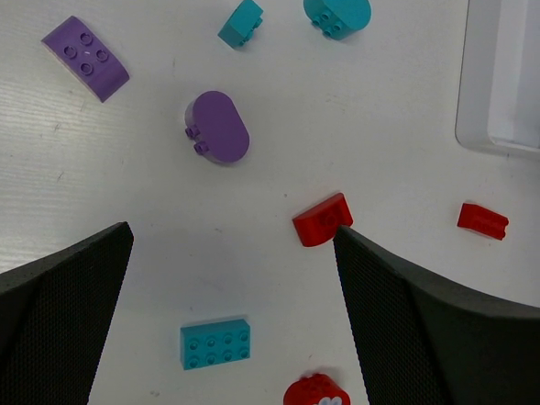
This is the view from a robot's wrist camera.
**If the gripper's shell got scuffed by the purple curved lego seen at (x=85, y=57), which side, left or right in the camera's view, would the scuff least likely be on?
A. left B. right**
B

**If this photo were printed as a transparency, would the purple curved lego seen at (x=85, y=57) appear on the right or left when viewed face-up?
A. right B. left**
B

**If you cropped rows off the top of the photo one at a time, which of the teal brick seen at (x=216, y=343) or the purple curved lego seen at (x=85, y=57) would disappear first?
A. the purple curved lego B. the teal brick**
A

